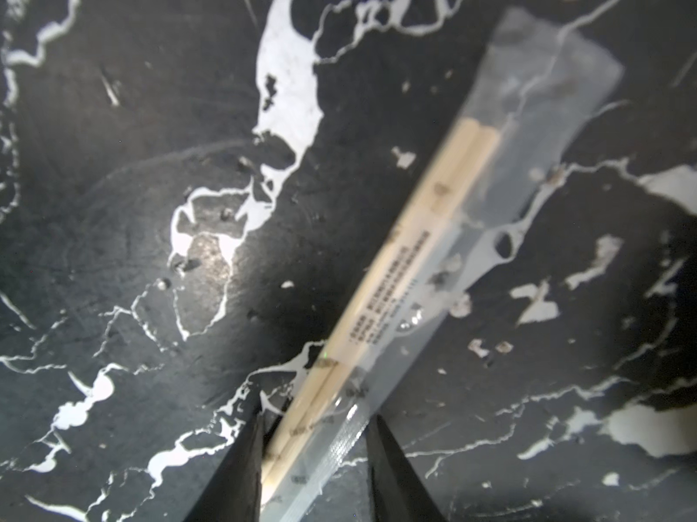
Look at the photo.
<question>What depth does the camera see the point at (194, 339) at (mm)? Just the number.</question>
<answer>76</answer>
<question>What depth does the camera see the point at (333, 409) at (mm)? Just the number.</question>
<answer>88</answer>
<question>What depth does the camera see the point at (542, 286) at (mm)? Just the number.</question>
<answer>83</answer>
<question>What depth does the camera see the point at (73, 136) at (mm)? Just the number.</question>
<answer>57</answer>
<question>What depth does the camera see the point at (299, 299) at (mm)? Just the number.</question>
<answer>76</answer>
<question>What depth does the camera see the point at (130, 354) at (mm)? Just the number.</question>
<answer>76</answer>
